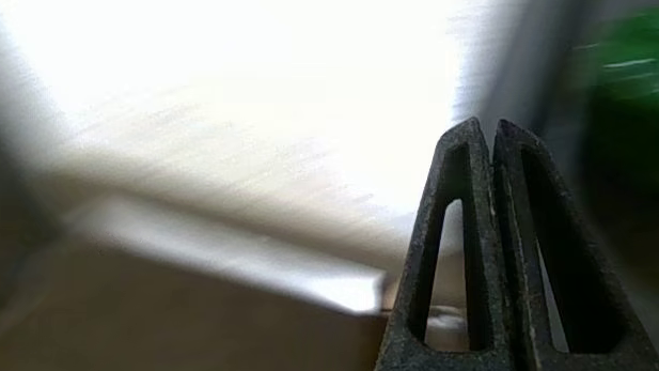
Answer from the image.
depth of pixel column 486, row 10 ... 36.1 centimeters
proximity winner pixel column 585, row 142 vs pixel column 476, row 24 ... pixel column 585, row 142
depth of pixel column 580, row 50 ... 33.4 centimeters
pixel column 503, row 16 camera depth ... 35.8 centimeters
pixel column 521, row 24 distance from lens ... 33.1 centimeters
